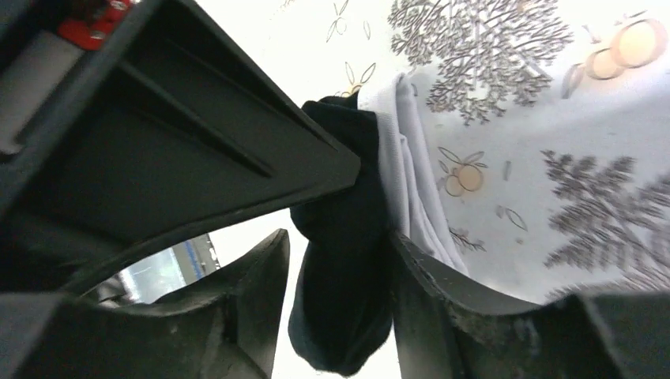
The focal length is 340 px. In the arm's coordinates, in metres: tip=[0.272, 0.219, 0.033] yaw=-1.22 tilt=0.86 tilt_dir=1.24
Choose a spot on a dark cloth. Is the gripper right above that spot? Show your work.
Dark cloth: at (340, 313)
Going straight down, the gripper lands at: (336, 235)
Error right in the picture ≈ 0.022 m
Error up in the picture ≈ -0.016 m
Picture right, in the arm's axes = (cos(yaw), sin(yaw)) = (cos(-1.22), sin(-1.22)) = (0.344, -0.939)
Picture up, in the arm's axes = (-sin(yaw), cos(yaw)) = (0.939, 0.344)
Move = error right × picture right + error up × picture up = 0.022 × (0.344, -0.939) + (-0.016) × (0.939, 0.344) = (-0.007, -0.026) m
Target = tip + move = (0.272, 0.219) + (-0.007, -0.026) = (0.265, 0.193) m
Length of the move = √((-0.007)² + (-0.026)²) = 0.027 m
Lined up (within 0.02 m)? 0.027 ≥ 0.02, so no
